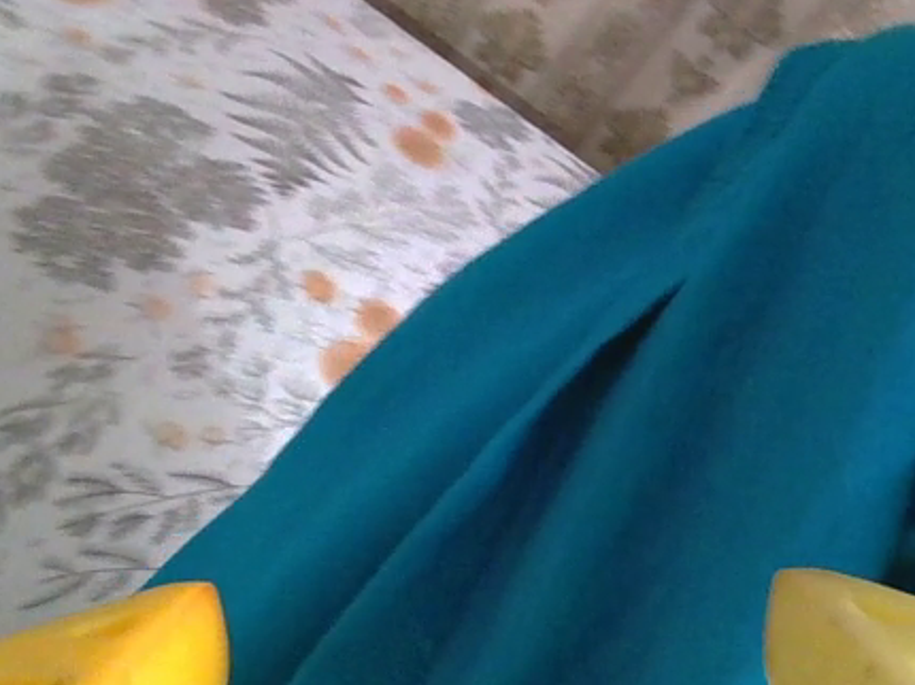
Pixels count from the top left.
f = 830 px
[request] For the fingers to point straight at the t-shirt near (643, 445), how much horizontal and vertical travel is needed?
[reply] Adjust 2.2 cm right and 0.2 cm up.
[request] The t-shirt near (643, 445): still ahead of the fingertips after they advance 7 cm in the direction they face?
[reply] no
